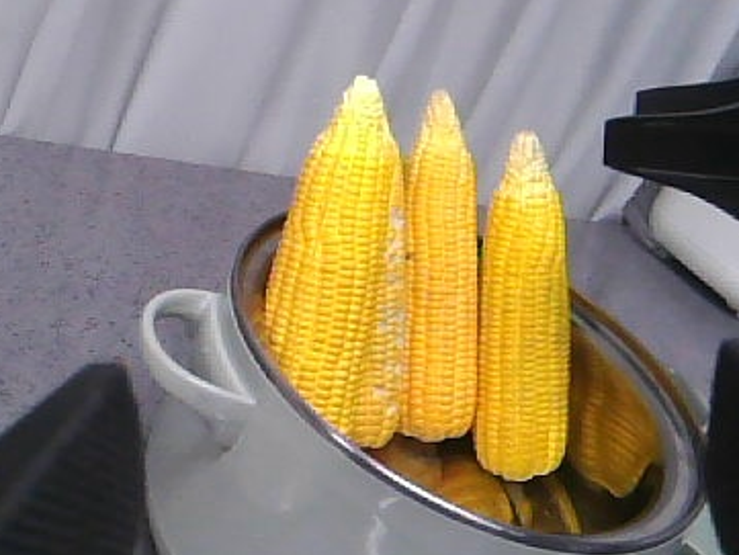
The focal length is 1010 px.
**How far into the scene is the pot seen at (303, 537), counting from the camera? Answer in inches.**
Around 15.5 in

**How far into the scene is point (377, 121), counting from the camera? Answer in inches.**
Around 17.7 in

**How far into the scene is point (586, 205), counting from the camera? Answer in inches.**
Around 41.8 in

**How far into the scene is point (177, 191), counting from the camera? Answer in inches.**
Around 30.6 in

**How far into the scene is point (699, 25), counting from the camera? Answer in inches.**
Around 38.3 in

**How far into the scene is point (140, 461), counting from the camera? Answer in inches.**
Around 4.9 in

